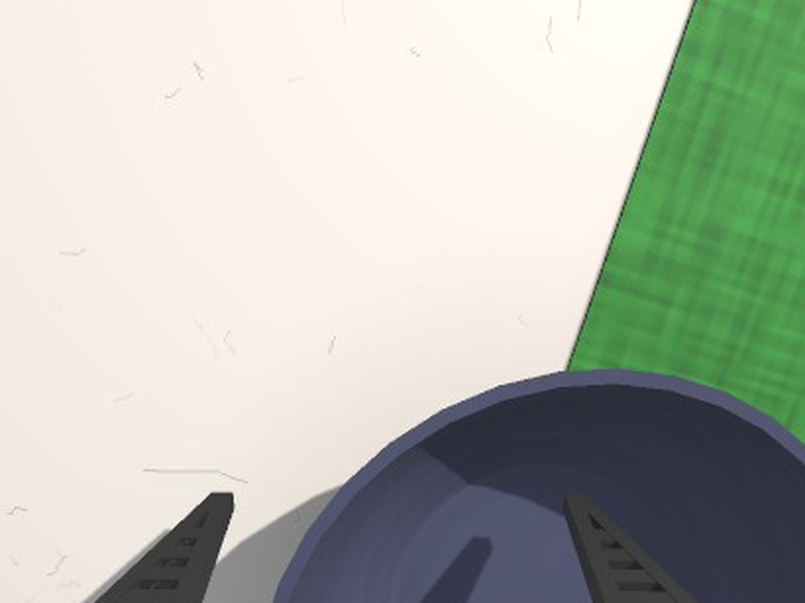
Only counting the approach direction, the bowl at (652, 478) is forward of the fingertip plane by 1.6 centimeters.
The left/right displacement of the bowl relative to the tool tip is 6.2 centimeters right.
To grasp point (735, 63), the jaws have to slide right.
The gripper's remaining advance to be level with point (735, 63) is 5.1 centimeters.
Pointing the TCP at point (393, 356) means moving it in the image up.
